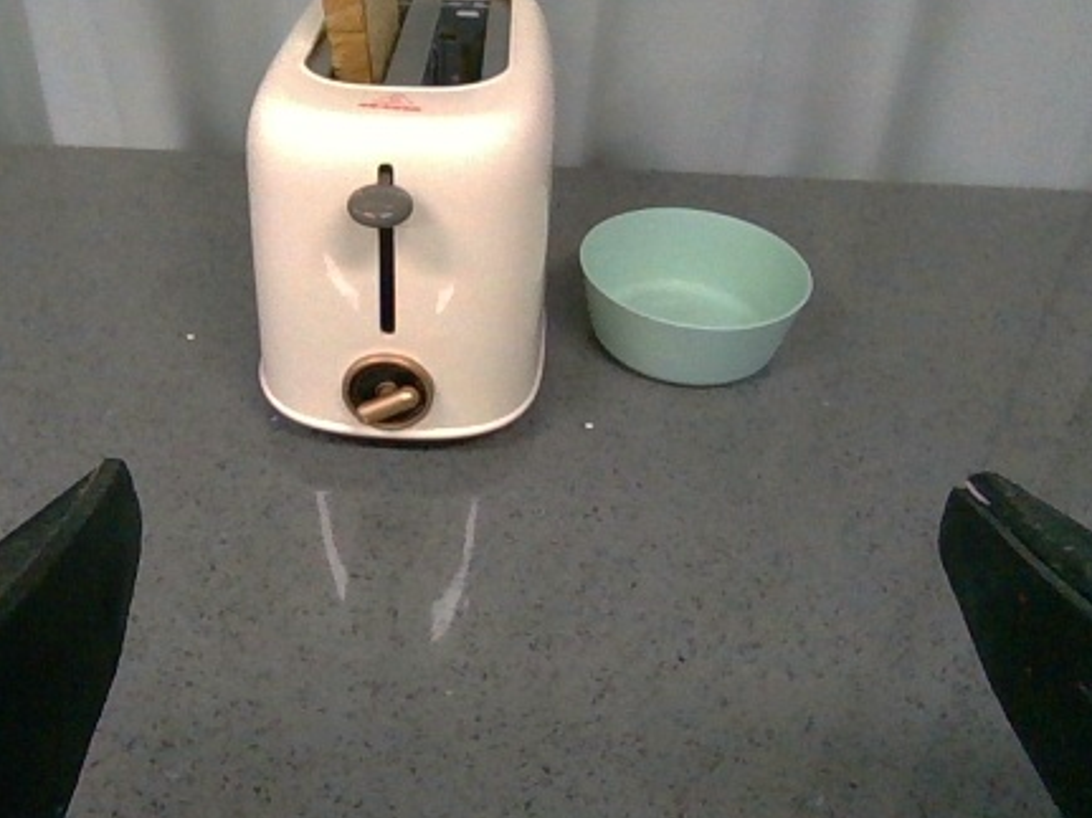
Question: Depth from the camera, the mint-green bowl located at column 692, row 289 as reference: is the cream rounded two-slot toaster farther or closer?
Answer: closer

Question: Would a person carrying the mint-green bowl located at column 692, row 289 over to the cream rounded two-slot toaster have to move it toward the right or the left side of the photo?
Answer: left

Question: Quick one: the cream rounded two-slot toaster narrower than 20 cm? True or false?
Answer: true

